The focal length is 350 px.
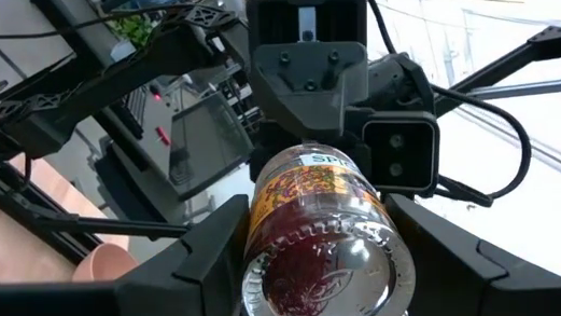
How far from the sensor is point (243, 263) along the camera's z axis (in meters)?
0.083

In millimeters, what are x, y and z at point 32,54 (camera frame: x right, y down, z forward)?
(-1781, -745, 2505)

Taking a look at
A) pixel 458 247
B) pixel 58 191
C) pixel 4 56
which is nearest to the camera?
pixel 458 247

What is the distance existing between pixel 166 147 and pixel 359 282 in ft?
4.232

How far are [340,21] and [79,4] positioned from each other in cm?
104.1

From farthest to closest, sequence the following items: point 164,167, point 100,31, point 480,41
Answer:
point 480,41 > point 164,167 > point 100,31

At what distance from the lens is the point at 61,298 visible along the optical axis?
3.6 cm

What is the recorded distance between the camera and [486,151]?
3.265 m

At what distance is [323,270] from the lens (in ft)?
0.263

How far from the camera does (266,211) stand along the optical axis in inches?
3.59

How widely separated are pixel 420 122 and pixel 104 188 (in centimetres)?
173.1

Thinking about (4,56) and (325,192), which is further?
(4,56)

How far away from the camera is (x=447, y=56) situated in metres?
3.184

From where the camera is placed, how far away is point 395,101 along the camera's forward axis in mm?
266

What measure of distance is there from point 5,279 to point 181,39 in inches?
16.59

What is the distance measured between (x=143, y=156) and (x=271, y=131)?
0.974 m

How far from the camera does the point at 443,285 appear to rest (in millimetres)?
70

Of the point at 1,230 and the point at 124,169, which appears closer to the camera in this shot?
the point at 1,230

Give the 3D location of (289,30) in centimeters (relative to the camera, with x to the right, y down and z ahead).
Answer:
(0.5, -7.1, 19.1)

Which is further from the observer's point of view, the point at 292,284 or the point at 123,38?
the point at 123,38

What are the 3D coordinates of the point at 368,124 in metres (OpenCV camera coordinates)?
(0.054, -0.020, 0.211)

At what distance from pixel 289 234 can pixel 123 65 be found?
50.3 cm

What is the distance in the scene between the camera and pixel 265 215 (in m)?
0.090
